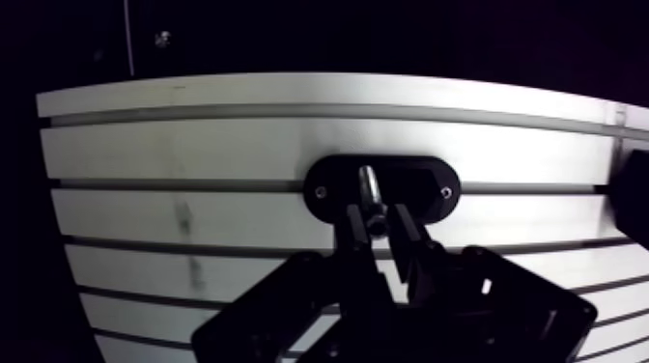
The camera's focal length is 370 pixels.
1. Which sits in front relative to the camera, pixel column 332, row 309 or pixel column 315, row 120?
pixel column 315, row 120
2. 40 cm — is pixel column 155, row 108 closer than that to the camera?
yes
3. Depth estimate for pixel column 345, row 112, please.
about 23.4 cm
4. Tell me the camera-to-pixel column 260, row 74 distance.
about 22.3 cm
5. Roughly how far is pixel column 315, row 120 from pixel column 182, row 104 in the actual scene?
about 8.8 cm
